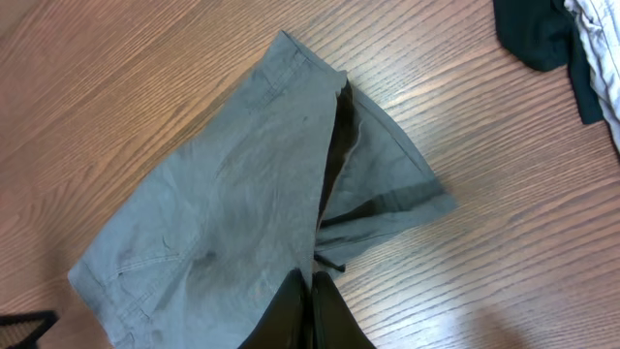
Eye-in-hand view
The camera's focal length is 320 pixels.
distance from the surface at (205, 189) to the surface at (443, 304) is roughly 0.306 metres
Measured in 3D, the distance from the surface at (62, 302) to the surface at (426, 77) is 0.635 metres.
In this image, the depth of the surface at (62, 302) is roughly 0.507 metres.
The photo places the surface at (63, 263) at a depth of 0.499 metres.
